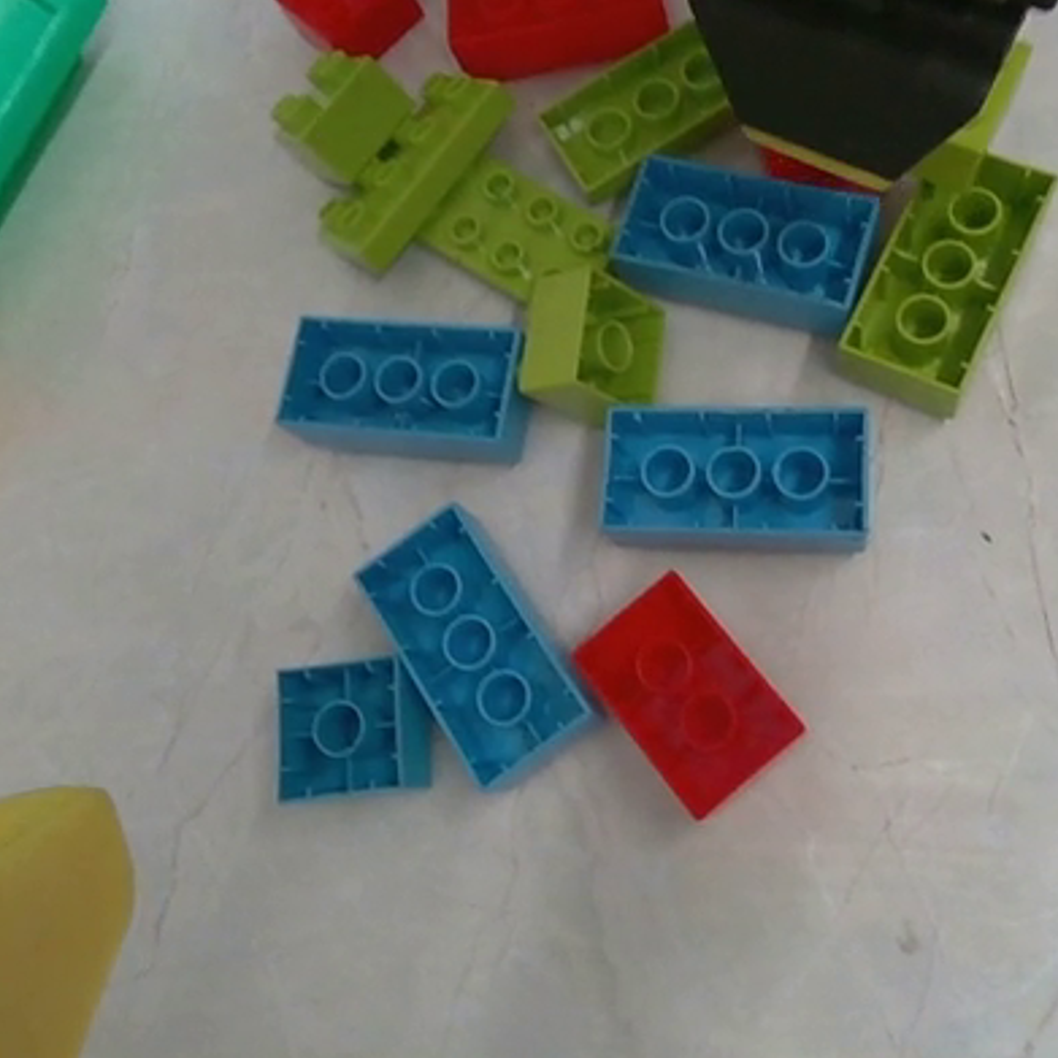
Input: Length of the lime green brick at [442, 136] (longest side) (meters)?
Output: 0.062
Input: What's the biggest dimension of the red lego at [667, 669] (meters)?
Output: 0.047
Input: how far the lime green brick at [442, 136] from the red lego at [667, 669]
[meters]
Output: 0.161
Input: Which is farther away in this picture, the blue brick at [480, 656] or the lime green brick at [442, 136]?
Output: lime green brick
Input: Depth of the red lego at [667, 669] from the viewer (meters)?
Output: 0.244
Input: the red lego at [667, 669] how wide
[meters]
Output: 0.031
